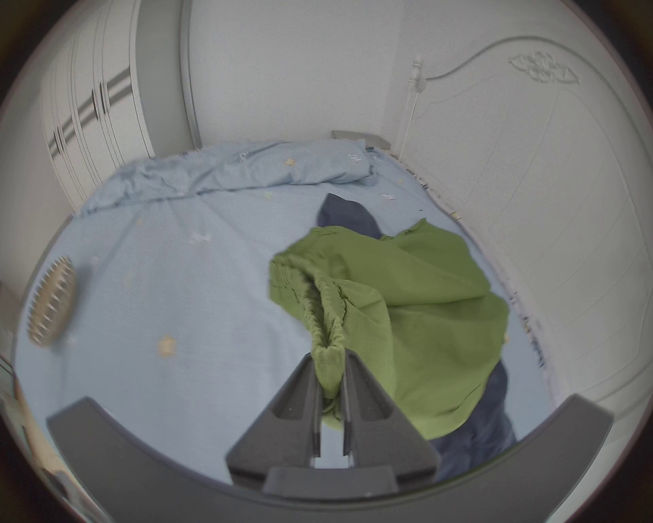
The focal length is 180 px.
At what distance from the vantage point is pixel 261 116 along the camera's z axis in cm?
107.8

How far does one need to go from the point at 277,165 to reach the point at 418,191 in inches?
19.92

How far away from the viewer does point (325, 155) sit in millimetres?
547

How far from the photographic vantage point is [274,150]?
0.559 m

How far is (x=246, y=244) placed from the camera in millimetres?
350

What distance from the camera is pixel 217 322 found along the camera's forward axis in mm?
242

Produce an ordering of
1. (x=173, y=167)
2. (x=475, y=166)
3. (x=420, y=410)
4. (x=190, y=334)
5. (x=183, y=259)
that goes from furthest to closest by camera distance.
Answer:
1. (x=173, y=167)
2. (x=475, y=166)
3. (x=183, y=259)
4. (x=190, y=334)
5. (x=420, y=410)

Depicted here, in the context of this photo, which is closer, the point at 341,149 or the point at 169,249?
the point at 169,249

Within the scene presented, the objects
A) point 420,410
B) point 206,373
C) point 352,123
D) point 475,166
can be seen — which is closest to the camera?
point 420,410

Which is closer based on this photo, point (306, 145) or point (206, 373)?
point (206, 373)

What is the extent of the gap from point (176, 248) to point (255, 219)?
20.1 centimetres

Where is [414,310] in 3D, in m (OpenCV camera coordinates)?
(0.136, 0.074, 0.248)

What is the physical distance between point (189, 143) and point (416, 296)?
182.2cm

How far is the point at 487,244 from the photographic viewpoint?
15.71 inches

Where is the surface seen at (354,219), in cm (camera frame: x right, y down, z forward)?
(5.8, -8.6, 35.2)

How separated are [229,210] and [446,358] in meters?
0.548

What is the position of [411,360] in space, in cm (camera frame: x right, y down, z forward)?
(10.8, 12.4, 19.1)

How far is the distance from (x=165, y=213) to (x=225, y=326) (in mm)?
442

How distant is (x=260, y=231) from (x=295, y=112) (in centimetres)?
128.7

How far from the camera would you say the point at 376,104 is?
1.068 metres

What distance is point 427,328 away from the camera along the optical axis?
22.2 cm

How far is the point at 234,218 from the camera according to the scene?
0.402 m

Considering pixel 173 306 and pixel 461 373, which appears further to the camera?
pixel 173 306
